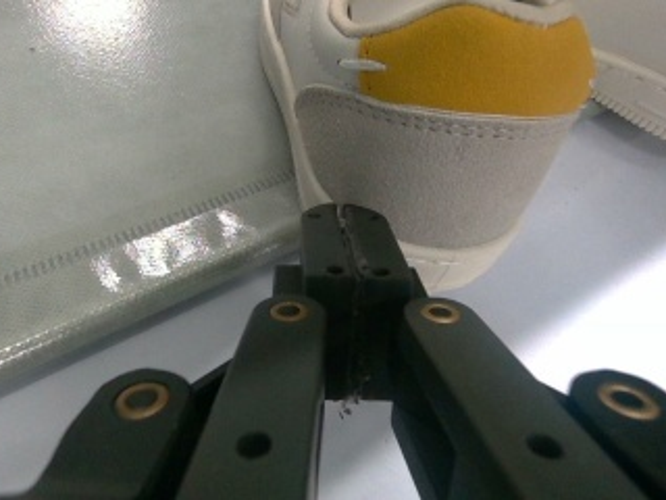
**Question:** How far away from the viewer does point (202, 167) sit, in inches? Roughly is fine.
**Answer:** 6

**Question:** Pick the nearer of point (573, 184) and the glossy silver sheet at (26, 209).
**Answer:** glossy silver sheet at (26, 209)

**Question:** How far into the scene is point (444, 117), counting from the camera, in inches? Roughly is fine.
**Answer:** 4

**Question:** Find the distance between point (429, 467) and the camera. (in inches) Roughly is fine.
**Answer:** 3

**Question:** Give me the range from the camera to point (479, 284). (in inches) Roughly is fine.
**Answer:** 6

